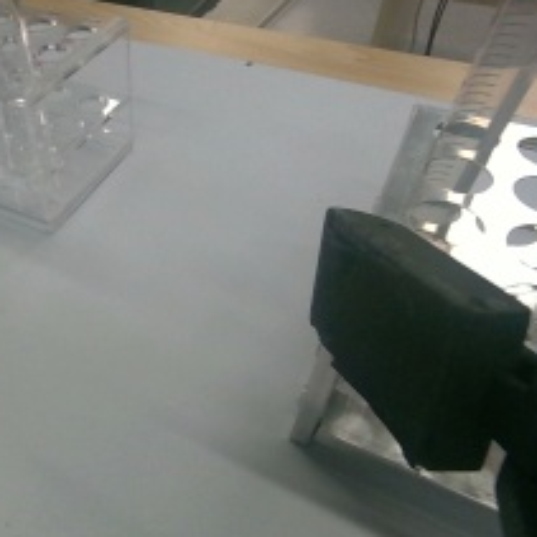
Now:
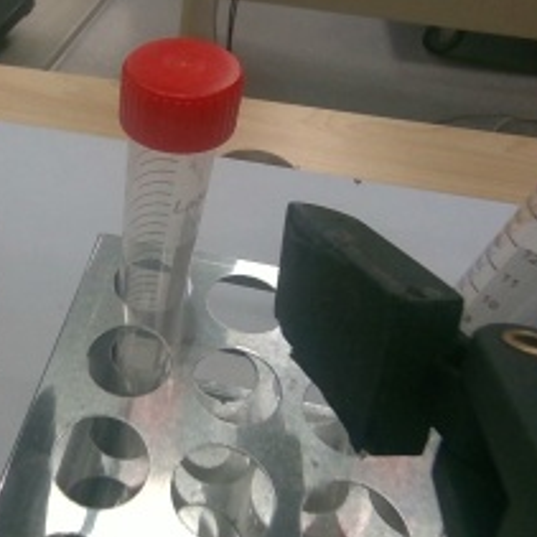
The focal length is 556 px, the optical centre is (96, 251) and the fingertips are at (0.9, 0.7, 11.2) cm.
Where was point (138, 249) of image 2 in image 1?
[458, 109]
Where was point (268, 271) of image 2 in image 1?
out of view
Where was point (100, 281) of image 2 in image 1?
[422, 138]
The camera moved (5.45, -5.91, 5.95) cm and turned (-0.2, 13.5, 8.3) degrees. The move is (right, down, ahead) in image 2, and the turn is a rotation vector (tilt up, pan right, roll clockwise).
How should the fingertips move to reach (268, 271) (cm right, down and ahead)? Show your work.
Match in image 1: out of view, so can't triangulate
Depth ≈ 14.1 cm
Right of the camera = (x - centre x) · depth / focal length = (268 - 96) · 14.1 / 556 = 4.4 cm
Down from the camera = (y - centre y) · depth / focal length = (271 - 251) · 14.1 / 556 = 0.5 cm
Offset = (right, down, depth) - fingertips = (4.4, 0.5, 14.1) - (0.9, 0.7, 11.2) = (3.5, -0.2, 2.9) cm
Between the fingers? no
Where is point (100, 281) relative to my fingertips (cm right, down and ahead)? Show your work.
Match in image 1: (422, 138)
Lens distortion: small
Without the rotation = (422, 138) rotated by (0.2, -13.5, -8.3) degrees = (248, 114)
Shift in y = 114 - 281 = -167 px
Pixels from centre = 114 - 251 = -137 px
Depth = (focal length · move down - pixels from centre · move ahead) / shift = (556 · (-5.91) - (-137) · 5.95) / (-167) = (-3285.96 - (-815.15)) / (-167) = -2470.81 / (-167) = 14.8 cm
Right of the camera = (x - centre x) · depth / focal length = (100 - 96) · 14.8 / 556 = 0.1 cm
Down from the camera = (y - centre y) · depth / focal length = (281 - 251) · 14.8 / 556 = 0.8 cm
Offset = (right, down, depth) - fingertips = (0.1, 0.8, 14.8) - (0.9, 0.7, 11.2) = (-0.8, 0.1, 3.6) cm
Between the fingers? no
